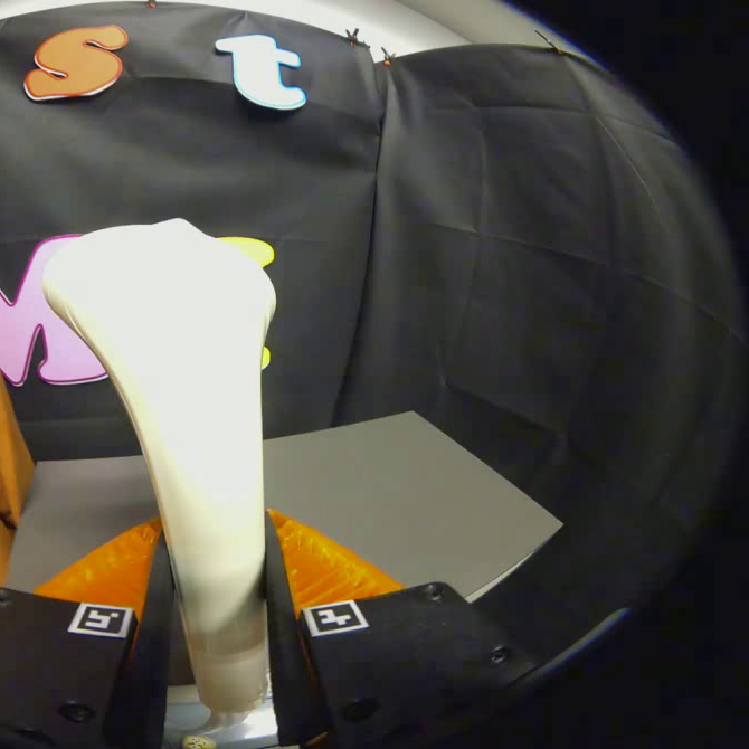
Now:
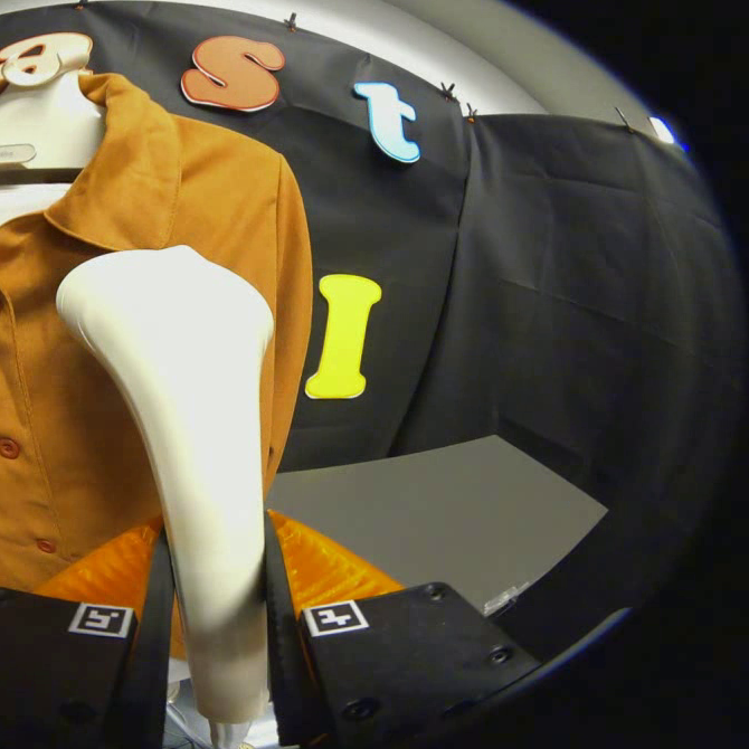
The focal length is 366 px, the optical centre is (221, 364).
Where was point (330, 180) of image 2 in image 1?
[191, 142]
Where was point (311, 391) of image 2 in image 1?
hidden
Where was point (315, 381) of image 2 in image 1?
hidden
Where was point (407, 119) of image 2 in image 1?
[288, 65]
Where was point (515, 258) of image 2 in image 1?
[447, 199]
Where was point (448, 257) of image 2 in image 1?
[366, 207]
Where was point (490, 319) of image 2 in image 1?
[423, 271]
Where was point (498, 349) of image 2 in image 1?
[437, 305]
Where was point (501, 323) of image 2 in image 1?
[437, 275]
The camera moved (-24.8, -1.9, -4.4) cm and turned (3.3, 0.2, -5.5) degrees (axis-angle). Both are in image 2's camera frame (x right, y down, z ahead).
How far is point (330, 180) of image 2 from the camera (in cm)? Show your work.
Match in image 1: (191, 142)
Lens distortion: too large to triangulate
Depth ≈ 66.6 cm
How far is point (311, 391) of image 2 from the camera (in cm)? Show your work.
Match in image 1: hidden, so can't triangulate
Depth ≈ 82.5 cm
